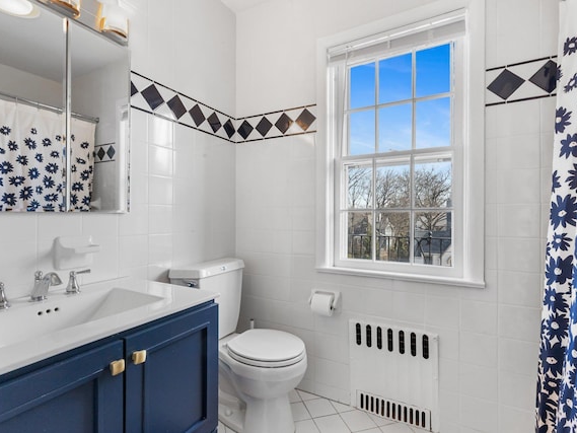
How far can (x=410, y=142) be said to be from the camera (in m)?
1.87

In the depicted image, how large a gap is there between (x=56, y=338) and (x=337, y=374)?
5.18ft

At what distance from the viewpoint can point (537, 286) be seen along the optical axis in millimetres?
1492

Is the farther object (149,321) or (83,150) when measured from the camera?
(83,150)

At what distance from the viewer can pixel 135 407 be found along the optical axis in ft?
3.25

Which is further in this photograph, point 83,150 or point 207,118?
point 207,118

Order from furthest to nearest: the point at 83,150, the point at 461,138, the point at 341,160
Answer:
the point at 341,160 → the point at 461,138 → the point at 83,150

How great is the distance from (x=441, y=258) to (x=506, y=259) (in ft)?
1.00

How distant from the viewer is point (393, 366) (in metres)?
1.79

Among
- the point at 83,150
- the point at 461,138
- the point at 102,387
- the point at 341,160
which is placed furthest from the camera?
the point at 341,160

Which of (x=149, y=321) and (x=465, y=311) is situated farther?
(x=465, y=311)

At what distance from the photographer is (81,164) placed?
4.62ft

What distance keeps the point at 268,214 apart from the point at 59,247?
1212mm

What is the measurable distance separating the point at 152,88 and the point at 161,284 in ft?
3.33

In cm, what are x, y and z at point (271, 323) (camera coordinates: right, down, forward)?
(-12, 73, 219)

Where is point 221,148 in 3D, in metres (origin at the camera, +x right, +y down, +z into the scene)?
(-0.45, -0.46, 2.19)

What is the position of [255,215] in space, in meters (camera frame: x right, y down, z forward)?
(-0.23, -0.01, 2.26)

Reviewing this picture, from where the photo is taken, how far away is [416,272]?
5.95 feet

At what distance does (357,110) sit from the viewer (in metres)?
2.02

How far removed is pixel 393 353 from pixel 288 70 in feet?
6.05

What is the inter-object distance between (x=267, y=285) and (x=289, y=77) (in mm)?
1394

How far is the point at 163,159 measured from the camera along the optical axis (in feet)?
5.77

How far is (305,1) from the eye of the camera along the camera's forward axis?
207 cm
